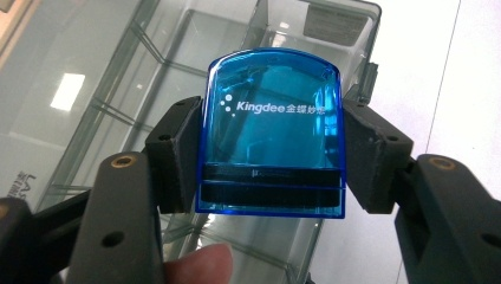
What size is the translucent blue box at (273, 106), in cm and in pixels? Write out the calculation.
True size ≈ 6.1 cm
Opposite edges: (270, 214), (275, 48)
Apparent size = √((275 - 270)² + (214 - 48)²) = 166 px
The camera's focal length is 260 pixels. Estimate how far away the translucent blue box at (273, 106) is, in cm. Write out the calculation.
Depth = focal length · true size / apparent size = 260 · 6.1 / 166 = 9.6 cm
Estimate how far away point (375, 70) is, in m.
0.138
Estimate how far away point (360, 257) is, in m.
0.148
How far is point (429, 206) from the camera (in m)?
0.062
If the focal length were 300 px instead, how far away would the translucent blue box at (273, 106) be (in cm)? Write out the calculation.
Depth = focal length · true size / apparent size = 300 · 6.1 / 166 = 11.0 cm
